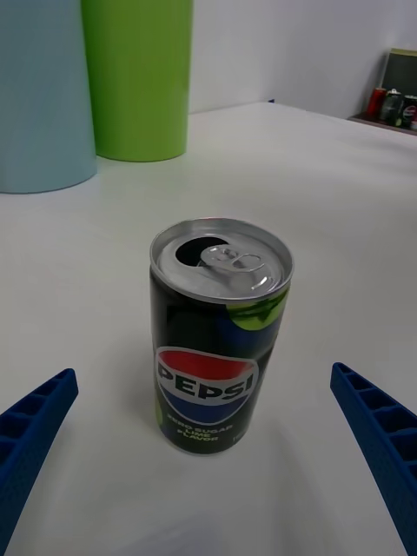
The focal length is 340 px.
The physical width of the can at pixel 219,334 comes out to 4.9 cm.
Measured from the camera, the can at pixel 219,334 is 11.6 cm away.
